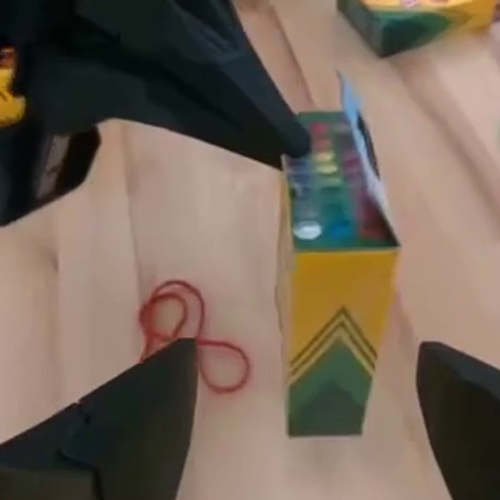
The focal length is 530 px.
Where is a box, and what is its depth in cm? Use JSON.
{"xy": [400, 7], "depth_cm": 37.6}
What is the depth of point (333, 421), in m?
0.18
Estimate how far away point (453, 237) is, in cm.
30.6
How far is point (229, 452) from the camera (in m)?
0.25
